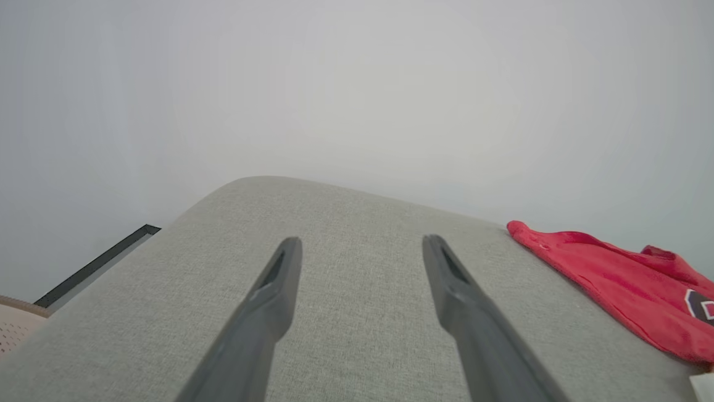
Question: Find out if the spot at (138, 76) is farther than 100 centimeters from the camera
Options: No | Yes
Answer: No

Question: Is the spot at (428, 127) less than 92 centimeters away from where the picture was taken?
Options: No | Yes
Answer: Yes

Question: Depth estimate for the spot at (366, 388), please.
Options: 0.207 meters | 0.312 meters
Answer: 0.207 meters

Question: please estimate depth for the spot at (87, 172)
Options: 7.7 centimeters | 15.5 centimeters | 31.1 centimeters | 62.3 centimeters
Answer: 62.3 centimeters

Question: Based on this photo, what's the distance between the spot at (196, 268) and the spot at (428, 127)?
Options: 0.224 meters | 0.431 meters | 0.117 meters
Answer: 0.431 meters

